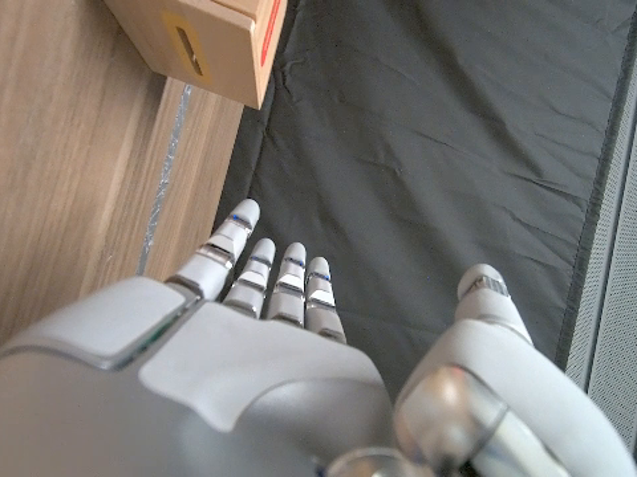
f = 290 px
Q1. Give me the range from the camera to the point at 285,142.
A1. 23 inches.

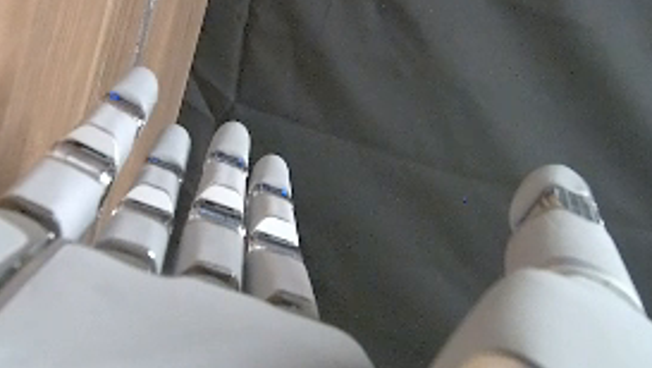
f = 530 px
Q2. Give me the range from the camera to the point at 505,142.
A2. 27 inches.

